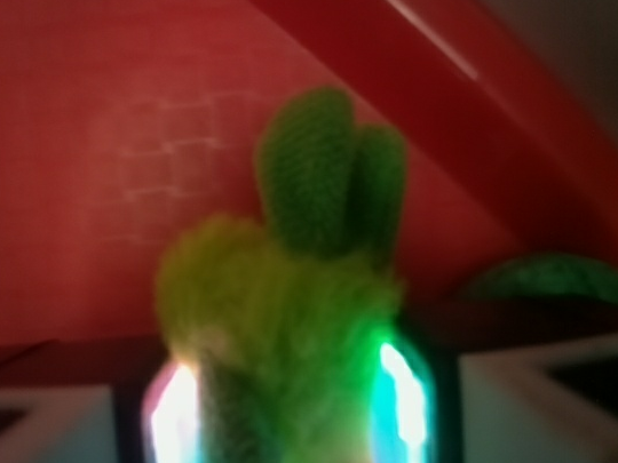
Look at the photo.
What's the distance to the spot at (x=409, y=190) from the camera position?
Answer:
Maybe 0.067 m.
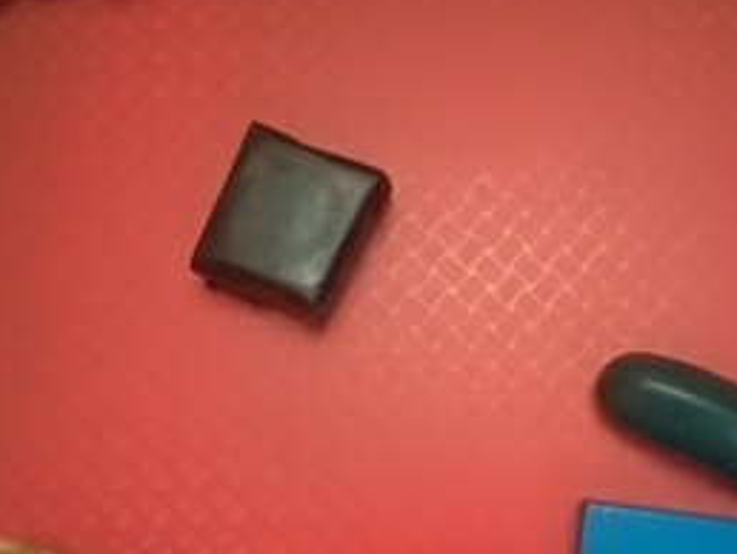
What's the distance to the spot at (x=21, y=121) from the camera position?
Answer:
Maybe 0.320 m.
